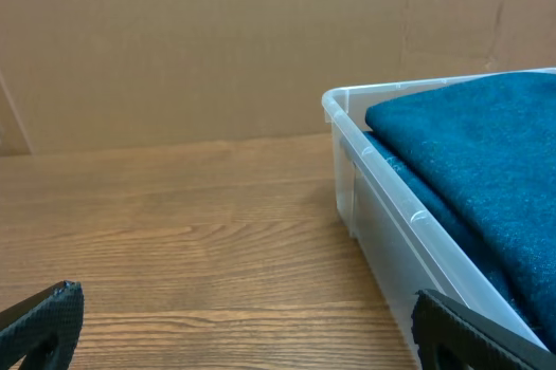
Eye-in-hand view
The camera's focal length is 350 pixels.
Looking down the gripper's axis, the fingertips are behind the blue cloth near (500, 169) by 124 millimetres.
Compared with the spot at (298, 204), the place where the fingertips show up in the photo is lower.
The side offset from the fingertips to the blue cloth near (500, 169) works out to 158 millimetres right.
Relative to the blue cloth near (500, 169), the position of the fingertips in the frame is lower.
